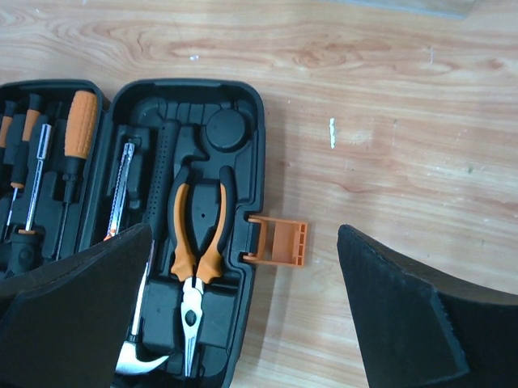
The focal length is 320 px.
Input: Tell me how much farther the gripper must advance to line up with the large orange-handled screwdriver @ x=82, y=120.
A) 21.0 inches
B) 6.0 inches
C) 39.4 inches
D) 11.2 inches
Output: B
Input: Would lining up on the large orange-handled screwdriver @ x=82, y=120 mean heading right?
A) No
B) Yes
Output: A
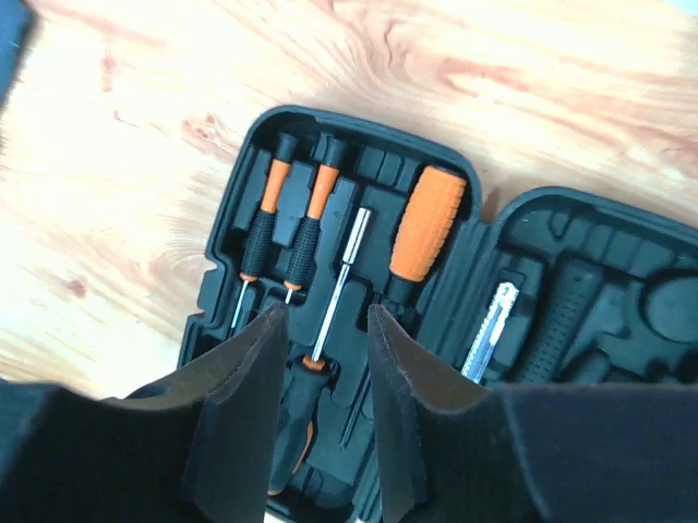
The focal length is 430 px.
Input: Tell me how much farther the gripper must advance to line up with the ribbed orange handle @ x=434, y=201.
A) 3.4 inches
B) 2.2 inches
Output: A
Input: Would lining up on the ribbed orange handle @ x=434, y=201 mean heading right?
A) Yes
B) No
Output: A
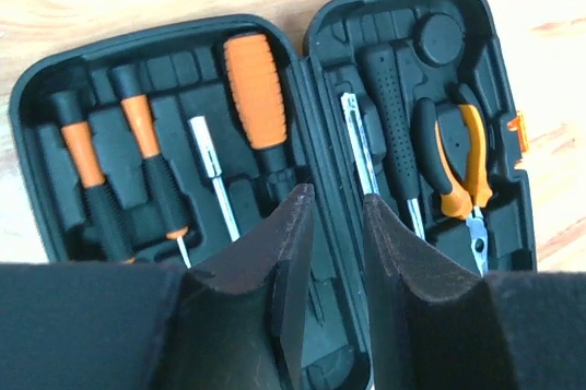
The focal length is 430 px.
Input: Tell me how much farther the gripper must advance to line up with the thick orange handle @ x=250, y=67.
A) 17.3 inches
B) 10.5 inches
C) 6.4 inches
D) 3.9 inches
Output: D
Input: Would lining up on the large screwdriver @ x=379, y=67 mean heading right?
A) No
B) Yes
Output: B
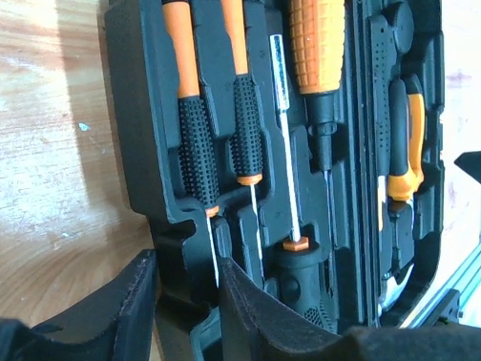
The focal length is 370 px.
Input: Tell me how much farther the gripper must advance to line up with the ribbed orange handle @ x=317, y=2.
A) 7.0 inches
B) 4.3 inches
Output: B
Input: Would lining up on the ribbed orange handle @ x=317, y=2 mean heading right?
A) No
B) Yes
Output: B
